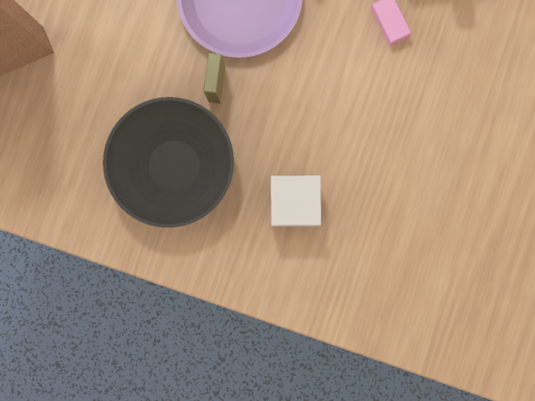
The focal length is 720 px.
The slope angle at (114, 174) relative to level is 56 deg.
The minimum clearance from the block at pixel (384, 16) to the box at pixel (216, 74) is 17.7 cm.
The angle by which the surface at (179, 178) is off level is 0 deg.
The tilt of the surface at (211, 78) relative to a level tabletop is 0 deg.
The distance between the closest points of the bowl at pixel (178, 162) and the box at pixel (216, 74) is 1.2 cm.
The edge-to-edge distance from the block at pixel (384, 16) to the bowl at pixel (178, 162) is 20.9 cm.
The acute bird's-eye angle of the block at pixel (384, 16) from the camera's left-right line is 65 deg.
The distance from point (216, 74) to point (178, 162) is 11.3 cm.
